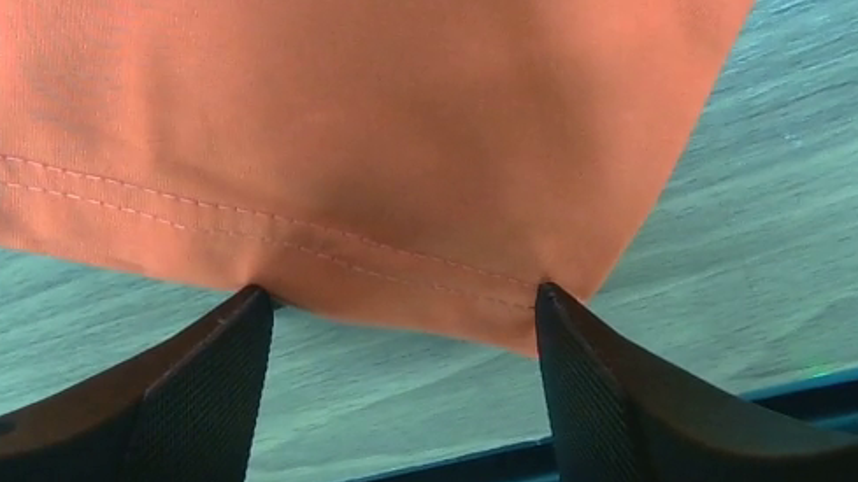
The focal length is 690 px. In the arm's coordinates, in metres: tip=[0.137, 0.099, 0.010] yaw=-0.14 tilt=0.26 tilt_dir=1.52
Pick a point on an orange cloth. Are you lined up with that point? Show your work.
Orange cloth: at (371, 53)
Going straight down, the gripper lands at: (399, 301)
Error right in the image: about -0.003 m
Error up in the image: about 0.057 m
Image right, in the arm's axes = (cos(yaw), sin(yaw)) = (cos(-0.14), sin(-0.14)) = (0.990, -0.140)
Image up, in the arm's axes = (-sin(yaw), cos(yaw)) = (0.140, 0.990)
Move = error right * image right + error up * image up = -0.003 * (0.990, -0.140) + 0.057 * (0.140, 0.990) = (0.005, 0.057) m
Goal = tip + move = (0.137, 0.099) + (0.005, 0.057) = (0.142, 0.156) m
Length of the move = sqrt(0.005^2 + 0.057^2) = 0.057 m
Lined up (within 0.02 m)? 0.057 >= 0.02, so no
